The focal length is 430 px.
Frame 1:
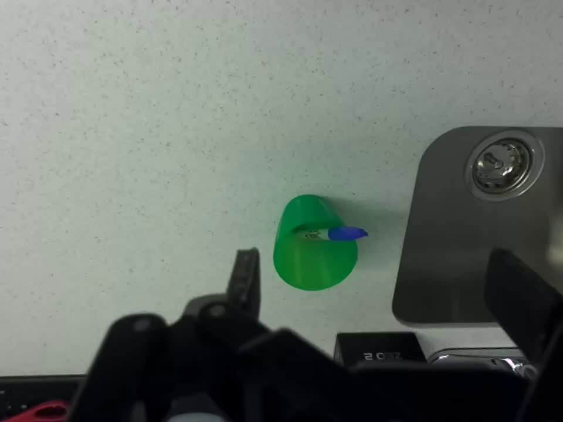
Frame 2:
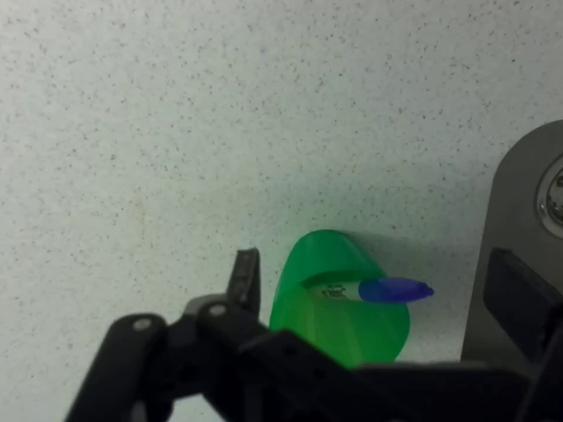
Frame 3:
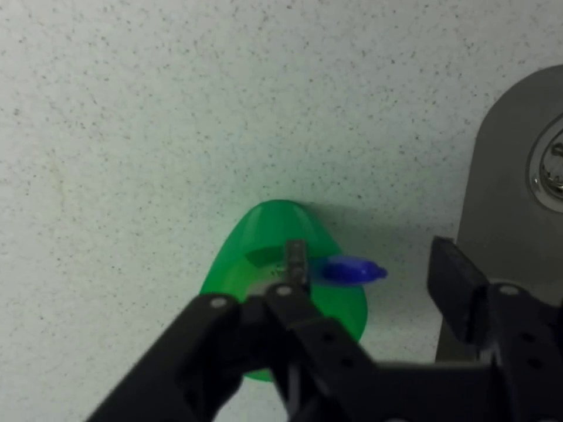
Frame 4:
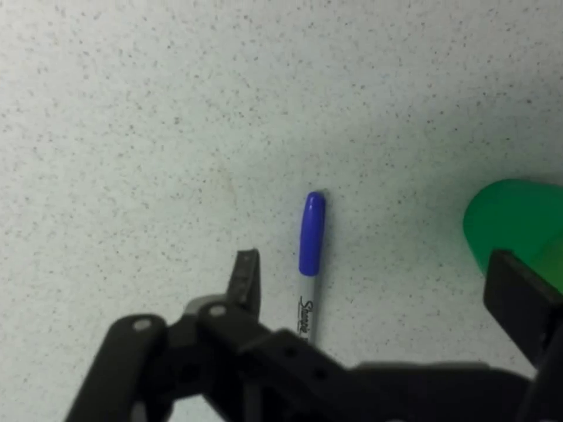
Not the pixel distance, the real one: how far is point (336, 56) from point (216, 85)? 2.5 in
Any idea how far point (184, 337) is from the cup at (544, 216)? 6.5 in
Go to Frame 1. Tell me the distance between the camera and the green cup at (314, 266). 16.1 in
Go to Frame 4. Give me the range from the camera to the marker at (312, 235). 10.0 in
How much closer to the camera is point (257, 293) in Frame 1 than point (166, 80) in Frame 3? 3.1 in
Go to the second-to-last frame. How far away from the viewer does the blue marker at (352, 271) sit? 7.5 in
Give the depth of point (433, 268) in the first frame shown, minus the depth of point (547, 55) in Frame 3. 11.0 in
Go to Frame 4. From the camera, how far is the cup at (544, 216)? 7.5 in
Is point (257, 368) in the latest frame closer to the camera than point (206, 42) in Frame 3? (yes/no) Yes
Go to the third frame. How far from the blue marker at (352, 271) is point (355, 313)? 1.1 in
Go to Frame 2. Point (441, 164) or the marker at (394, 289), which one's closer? The marker at (394, 289)
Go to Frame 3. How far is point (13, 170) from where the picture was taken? 9.7 in
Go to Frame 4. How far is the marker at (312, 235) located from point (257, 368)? 6.6 in
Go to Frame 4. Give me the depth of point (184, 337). 4.4 in
